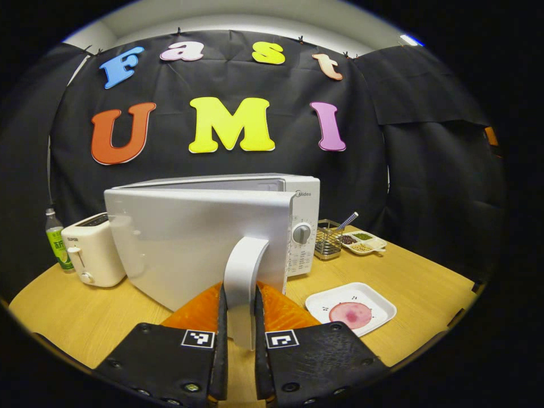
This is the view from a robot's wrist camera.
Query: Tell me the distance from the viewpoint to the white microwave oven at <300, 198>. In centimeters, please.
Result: Approx. 30.9 centimetres
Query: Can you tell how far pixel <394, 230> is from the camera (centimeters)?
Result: Approx. 89.6 centimetres
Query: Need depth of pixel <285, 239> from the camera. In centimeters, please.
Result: Approx. 12.5 centimetres
